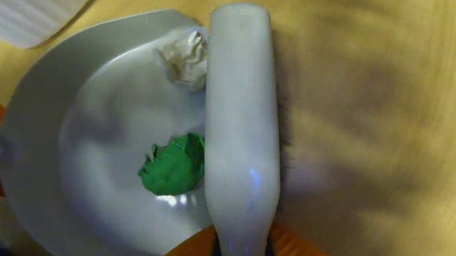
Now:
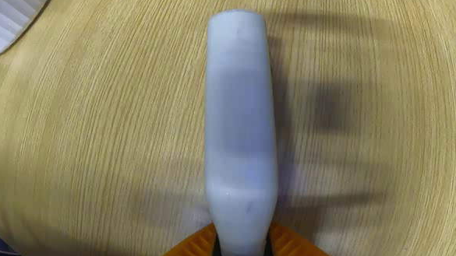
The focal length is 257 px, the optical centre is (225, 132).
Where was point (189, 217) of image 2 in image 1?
hidden
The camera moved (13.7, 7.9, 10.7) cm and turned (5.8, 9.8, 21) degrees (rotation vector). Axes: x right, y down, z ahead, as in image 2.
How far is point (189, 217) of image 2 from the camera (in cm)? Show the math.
In image 1: hidden, so can't triangulate
Depth by eye ≈ 15.2 cm
